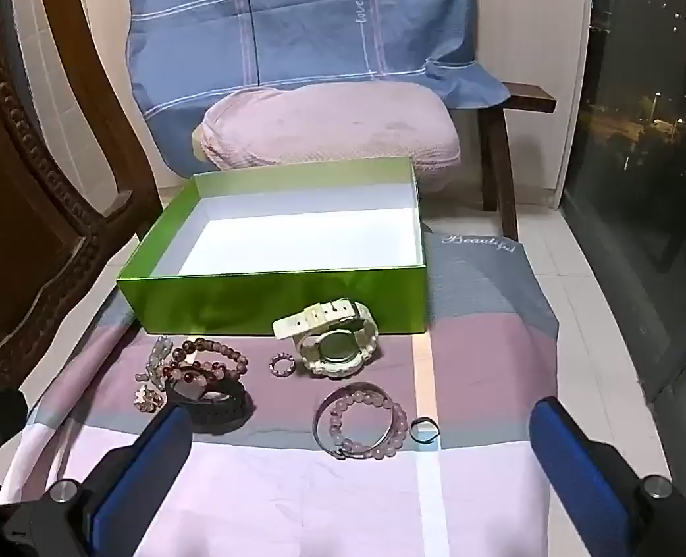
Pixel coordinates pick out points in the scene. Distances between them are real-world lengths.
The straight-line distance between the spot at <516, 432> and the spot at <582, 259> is 99.1 cm.
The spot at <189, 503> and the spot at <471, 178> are 120.9 cm apart.
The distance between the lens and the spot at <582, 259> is 104.0 cm.
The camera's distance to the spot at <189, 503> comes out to 23.9 cm.
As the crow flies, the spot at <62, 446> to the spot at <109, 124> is 32.7 cm.
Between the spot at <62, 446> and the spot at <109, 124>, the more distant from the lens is the spot at <109, 124>.
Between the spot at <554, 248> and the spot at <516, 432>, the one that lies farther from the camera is the spot at <554, 248>.
